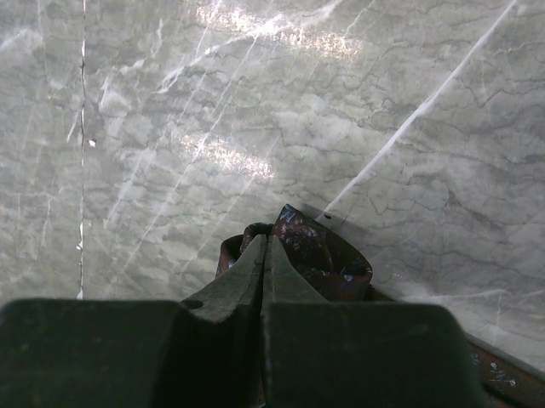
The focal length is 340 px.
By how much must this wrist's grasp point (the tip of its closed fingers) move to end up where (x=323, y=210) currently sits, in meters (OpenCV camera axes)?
(0.028, -0.014, 0.023)

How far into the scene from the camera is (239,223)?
193mm

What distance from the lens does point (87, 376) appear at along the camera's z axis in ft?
0.099

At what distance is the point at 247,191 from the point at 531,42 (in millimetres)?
138

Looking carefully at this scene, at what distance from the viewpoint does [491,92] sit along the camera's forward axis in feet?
0.429

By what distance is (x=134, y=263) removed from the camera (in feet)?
0.775

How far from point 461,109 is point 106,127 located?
0.196m

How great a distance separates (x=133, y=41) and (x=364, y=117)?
0.436 ft

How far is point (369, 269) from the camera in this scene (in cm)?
16.4

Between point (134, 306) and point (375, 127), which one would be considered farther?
point (375, 127)

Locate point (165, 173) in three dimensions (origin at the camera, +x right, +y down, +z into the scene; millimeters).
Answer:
(-68, -17, 202)

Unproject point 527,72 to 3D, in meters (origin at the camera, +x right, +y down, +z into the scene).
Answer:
(0.094, -0.049, 0.125)

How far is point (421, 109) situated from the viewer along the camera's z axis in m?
0.142

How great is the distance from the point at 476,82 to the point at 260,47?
0.095m

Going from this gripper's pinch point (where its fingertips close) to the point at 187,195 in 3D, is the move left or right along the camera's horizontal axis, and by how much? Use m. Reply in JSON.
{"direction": "left", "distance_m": 0.049}

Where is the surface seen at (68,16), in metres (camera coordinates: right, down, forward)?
(-0.123, -0.109, 0.193)

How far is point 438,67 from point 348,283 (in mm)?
103

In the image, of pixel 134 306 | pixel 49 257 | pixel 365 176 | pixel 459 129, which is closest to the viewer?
pixel 134 306

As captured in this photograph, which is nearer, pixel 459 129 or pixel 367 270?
pixel 459 129

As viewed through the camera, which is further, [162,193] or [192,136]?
[162,193]

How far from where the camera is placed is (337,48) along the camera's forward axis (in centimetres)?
14.6

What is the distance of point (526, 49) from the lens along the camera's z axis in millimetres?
123

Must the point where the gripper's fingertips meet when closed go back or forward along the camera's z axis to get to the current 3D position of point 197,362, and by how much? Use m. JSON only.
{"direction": "back", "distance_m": 0.108}

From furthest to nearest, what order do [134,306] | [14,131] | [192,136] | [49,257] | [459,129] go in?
1. [49,257]
2. [14,131]
3. [192,136]
4. [459,129]
5. [134,306]

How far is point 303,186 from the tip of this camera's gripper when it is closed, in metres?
0.039

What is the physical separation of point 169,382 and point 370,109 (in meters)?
0.141

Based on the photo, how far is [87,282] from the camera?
26.3 centimetres
